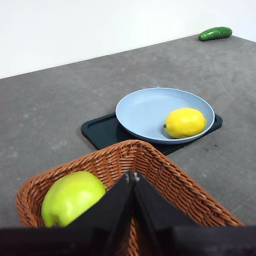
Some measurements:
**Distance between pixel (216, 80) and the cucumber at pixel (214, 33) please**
around 38.7 cm

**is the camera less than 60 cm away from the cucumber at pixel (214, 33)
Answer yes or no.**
no

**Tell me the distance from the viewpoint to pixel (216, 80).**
around 70.9 cm

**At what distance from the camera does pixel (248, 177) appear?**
around 41.0 cm

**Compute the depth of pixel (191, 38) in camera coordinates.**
around 102.6 cm

